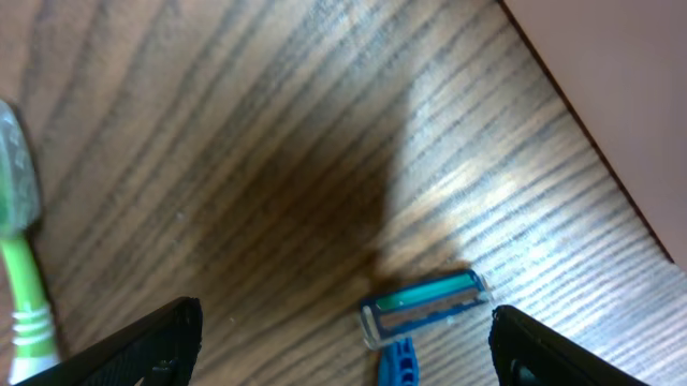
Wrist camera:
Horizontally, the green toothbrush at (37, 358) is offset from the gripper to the left.
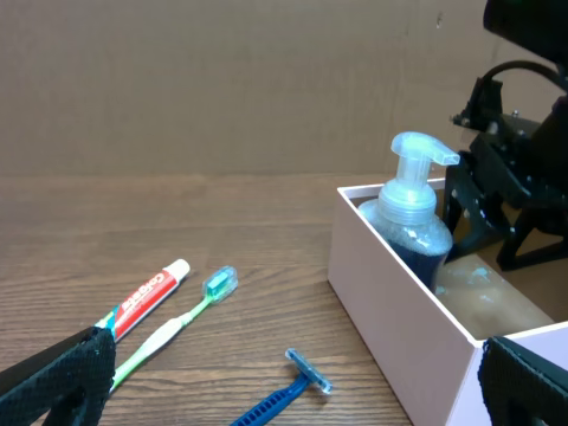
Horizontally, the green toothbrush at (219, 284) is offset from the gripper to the left.
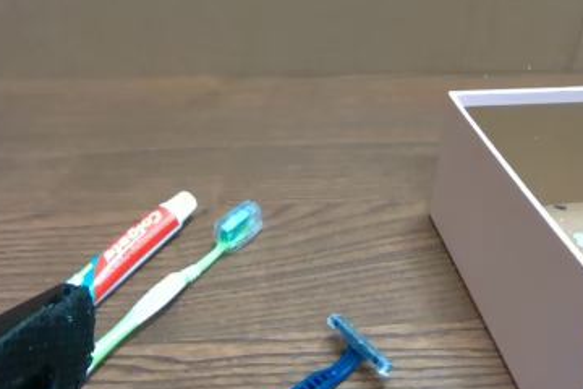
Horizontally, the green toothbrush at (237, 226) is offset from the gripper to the left.
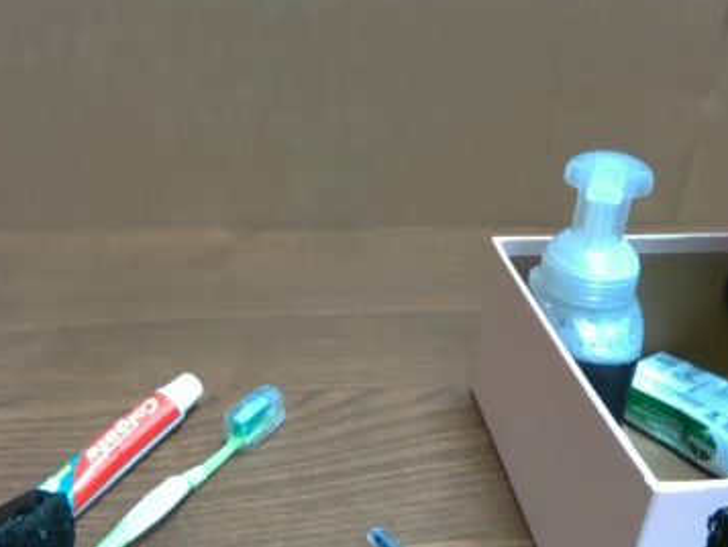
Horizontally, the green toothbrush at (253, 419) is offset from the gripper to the left.
